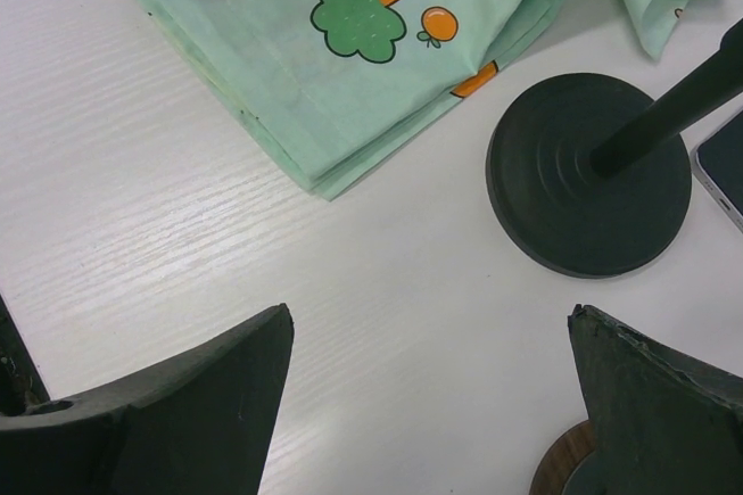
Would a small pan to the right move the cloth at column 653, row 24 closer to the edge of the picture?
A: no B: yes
A

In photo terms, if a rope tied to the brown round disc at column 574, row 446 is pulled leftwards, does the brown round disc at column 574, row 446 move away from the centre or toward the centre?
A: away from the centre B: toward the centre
B

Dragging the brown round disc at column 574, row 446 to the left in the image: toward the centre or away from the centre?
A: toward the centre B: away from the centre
A

